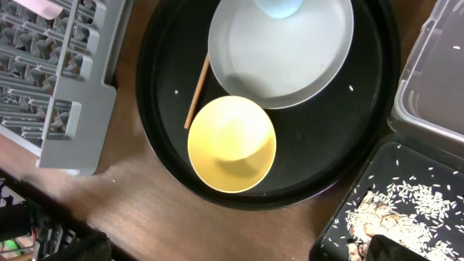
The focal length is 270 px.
- Which of the image's two halves, left or right, should you print if you want the part of the shallow black rectangular tray seen at (419, 157) in the print?
- right
- Between saying the shallow black rectangular tray seen at (419, 157) is on the photo's right and saying it is on the photo's left, which is the mistake, the second or the first?
- the second
